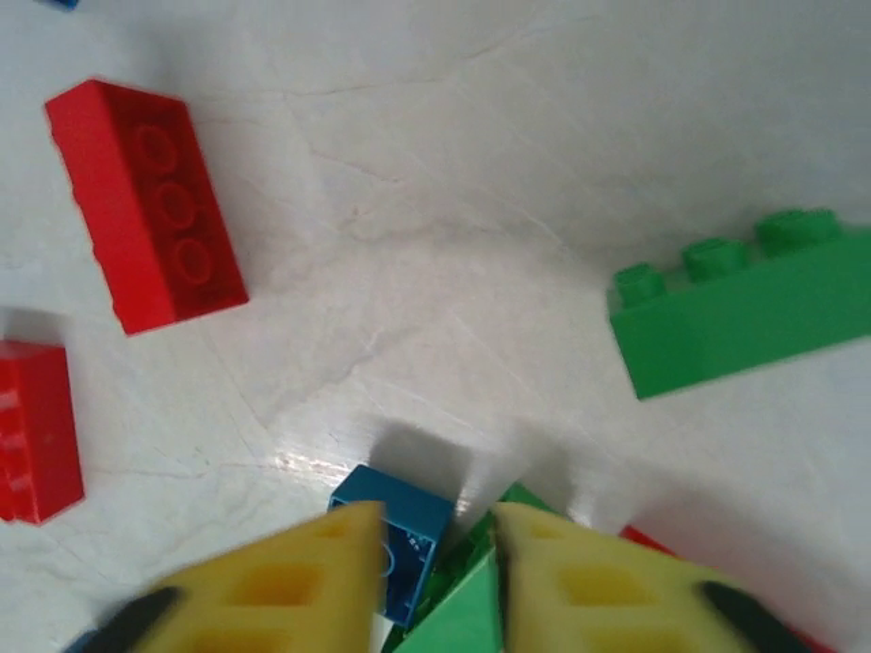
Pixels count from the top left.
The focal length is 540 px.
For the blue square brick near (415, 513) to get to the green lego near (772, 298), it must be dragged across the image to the right.
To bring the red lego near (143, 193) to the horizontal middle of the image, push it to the right.
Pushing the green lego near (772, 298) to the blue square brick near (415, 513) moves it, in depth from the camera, farther
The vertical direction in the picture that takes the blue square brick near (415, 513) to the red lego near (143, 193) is up.
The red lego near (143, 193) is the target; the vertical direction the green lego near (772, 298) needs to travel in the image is up.
